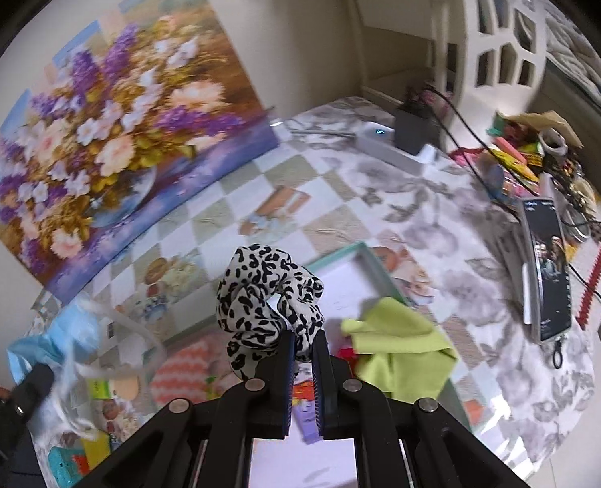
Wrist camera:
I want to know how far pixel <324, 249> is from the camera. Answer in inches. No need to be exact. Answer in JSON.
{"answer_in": 11}
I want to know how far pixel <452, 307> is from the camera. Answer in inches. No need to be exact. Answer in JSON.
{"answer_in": 8}
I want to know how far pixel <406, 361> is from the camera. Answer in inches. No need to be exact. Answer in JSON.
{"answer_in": 7}
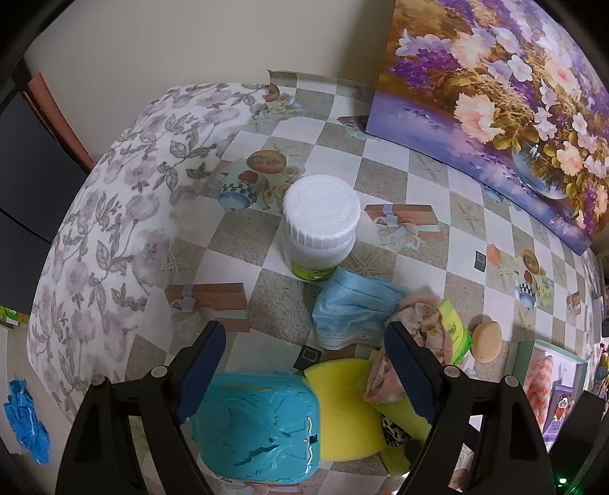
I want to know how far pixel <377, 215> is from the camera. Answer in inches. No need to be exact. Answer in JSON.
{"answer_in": 10}
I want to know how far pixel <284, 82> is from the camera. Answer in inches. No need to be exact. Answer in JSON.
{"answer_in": 12}
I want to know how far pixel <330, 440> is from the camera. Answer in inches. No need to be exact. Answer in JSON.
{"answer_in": 6}
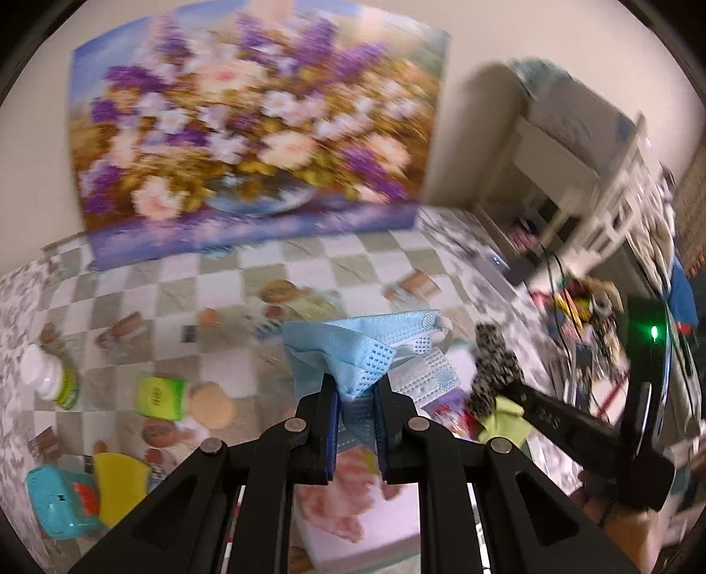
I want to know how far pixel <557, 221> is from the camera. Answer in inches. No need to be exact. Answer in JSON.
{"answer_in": 17}
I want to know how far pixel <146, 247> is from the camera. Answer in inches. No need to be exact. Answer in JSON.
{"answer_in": 13}
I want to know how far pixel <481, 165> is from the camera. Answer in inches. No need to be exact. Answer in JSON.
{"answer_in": 21}
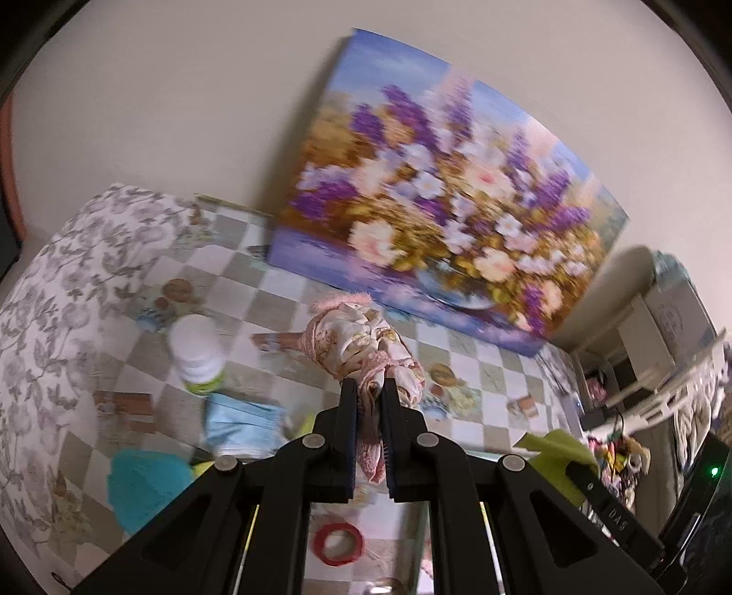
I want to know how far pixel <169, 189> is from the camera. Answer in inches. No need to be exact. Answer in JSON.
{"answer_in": 17}
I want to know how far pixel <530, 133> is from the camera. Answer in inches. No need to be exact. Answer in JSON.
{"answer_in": 12}
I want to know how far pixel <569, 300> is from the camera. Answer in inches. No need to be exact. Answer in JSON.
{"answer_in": 18}
